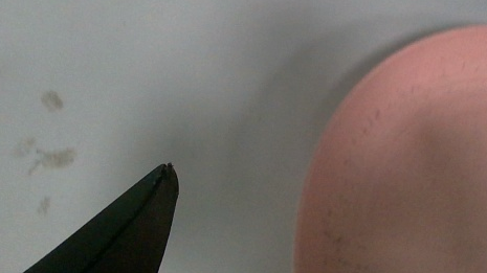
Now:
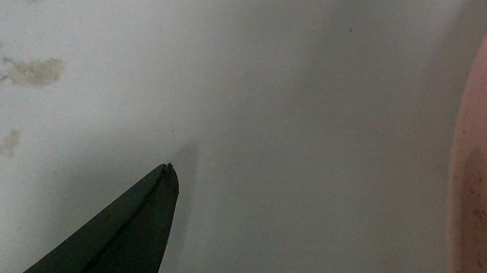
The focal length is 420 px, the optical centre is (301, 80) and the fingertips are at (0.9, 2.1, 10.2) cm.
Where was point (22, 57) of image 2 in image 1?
[48, 148]
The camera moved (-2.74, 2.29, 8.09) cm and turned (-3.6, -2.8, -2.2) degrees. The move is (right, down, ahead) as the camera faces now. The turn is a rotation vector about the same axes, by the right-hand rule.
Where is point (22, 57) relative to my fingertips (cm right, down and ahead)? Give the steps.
In image 1: (48, 148)
Lens distortion: small
Corrected for the turn = (48, 148) rotated by (3.6, 2.8, 2.2) degrees = (75, 111)
Shift in y = 111 - 57 = 54 px
Pixels from centre = 111 - 80 = 31 px
Depth = (focal length · move down - pixels from centre · move ahead) / shift = (420 · 2.29 - 31 · 8.09) / 54 = (961.8 - 250.79) / 54 = 711.01 / 54 = 13.2 cm
Right of the camera = (x - centre x) · depth / focal length = (22 - 301) · 13.2 / 420 = -8.8 cm
Down from the camera = (y - centre y) · depth / focal length = (57 - 80) · 13.2 / 420 = -0.7 cm
Offset = (right, down, depth) - fingertips = (-8.8, -0.7, 13.2) - (0.9, 2.1, 10.2) = (-9.7, -2.8, 3.0) cm
Between the fingers? no
